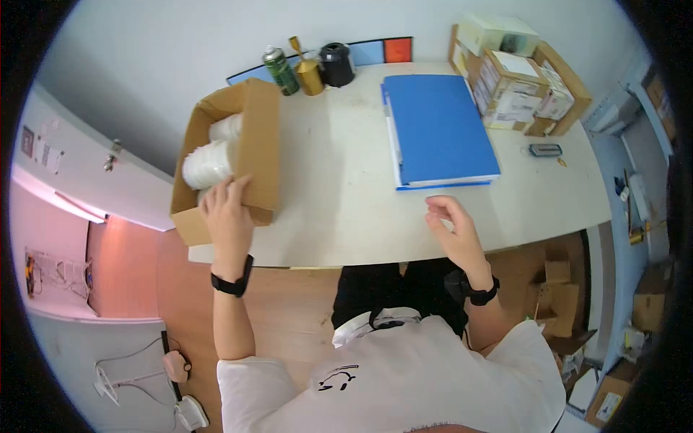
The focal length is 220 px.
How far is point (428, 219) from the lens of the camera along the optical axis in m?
0.346

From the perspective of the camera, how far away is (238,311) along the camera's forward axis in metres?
0.319

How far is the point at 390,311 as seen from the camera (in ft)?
1.665

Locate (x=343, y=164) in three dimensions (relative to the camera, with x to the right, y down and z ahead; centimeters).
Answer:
(-0.8, -10.1, 51.8)

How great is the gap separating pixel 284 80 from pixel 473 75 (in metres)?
0.537

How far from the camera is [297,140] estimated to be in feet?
1.883

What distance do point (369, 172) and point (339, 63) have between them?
1.138 ft

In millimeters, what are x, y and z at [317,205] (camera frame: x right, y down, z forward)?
(-66, -2, 498)

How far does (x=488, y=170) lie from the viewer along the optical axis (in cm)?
41.6

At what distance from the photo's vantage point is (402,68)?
57.9cm

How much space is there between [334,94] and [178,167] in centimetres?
48.1

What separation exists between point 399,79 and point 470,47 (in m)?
0.220

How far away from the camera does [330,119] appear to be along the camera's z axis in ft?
1.856

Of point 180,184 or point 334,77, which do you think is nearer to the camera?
point 180,184

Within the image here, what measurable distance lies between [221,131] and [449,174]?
58.4cm

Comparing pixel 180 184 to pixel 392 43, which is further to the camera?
pixel 392 43

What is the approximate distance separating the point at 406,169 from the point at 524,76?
1.170 feet

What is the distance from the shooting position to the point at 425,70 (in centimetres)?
57.0

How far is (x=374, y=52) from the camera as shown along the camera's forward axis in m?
0.561

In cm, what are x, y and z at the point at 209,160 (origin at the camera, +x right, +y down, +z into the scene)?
(-27.5, -9.2, 37.3)
